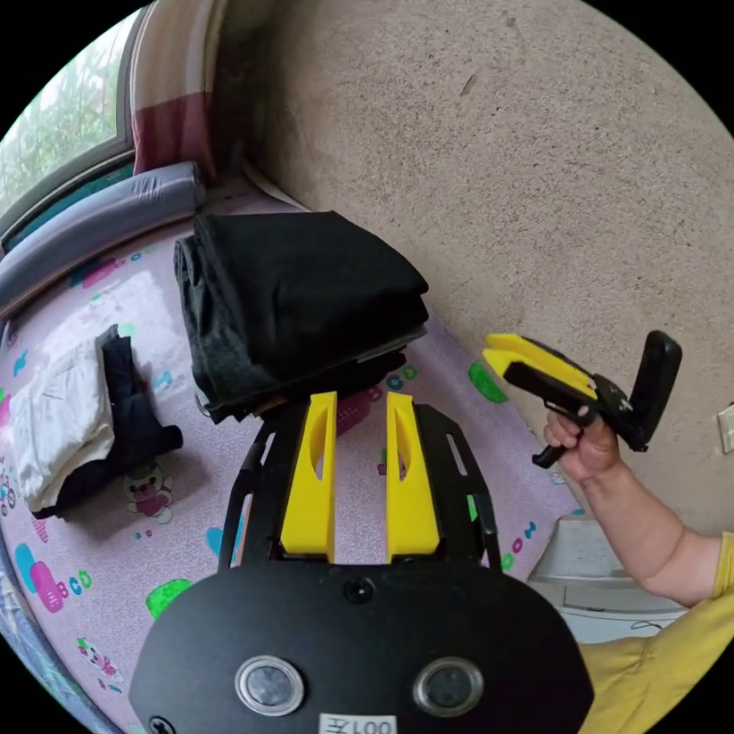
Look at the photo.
Guess how far pixel (473, 285) is from the lens. Measure in mm. Number only.
420
I'd like the distance from the camera to pixel (160, 514). Measure in mm. Number only.
242
How far away does pixel (188, 476) sit from the point where this was shot? Measure in mm. Number only.
286
Less than 40 mm between the lens and pixel (461, 544)?
no
